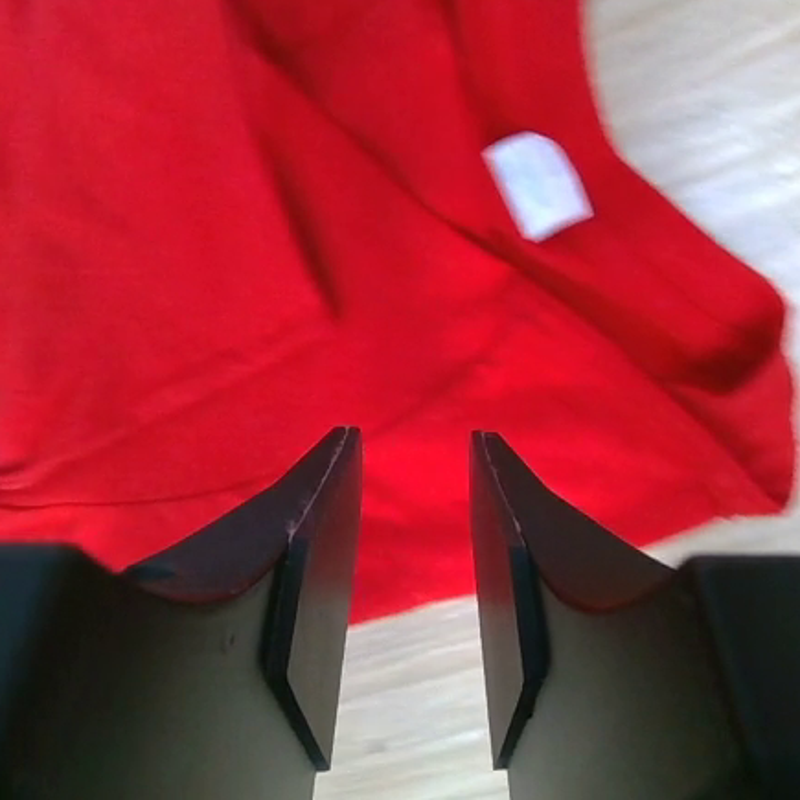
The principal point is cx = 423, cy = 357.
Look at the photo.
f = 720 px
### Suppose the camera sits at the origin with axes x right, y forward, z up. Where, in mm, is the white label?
[30, 185, 44]

